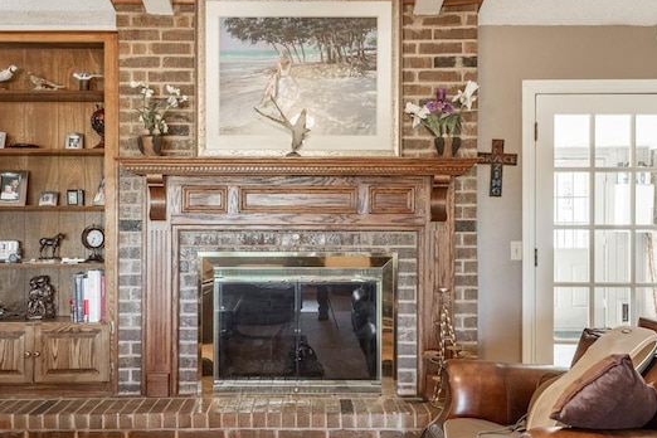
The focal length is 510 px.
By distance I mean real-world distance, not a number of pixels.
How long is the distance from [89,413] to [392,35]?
8.24ft

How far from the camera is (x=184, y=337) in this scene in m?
2.76

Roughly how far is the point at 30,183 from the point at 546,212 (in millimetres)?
3023

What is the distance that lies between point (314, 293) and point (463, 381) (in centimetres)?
106

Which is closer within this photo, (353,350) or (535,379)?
(535,379)

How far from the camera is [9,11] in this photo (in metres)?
2.76

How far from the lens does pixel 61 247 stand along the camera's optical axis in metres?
2.97

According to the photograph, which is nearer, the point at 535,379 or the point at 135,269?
the point at 535,379

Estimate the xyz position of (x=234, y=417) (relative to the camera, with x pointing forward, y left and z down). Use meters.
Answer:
(2.51, 0.47, 0.98)

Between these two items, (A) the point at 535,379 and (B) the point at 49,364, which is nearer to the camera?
(A) the point at 535,379

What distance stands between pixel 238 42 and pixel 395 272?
60.2 inches

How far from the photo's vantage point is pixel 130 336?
2.73 metres

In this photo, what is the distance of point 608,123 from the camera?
9.78 feet

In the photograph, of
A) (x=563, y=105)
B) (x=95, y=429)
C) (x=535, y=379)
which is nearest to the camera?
(x=535, y=379)

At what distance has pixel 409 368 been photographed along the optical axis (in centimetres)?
282

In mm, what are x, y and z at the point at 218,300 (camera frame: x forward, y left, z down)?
(2796, 611, 450)

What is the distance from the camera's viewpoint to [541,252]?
2.97m

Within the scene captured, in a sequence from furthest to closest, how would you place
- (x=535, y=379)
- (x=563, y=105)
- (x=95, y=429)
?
(x=563, y=105) > (x=95, y=429) > (x=535, y=379)

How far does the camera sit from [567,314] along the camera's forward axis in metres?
3.00

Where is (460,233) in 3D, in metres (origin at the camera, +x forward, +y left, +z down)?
(2.84, -0.72, 0.08)

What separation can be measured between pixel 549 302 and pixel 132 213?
2391 millimetres

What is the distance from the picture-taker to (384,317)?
111 inches

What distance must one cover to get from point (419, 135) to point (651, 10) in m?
1.44
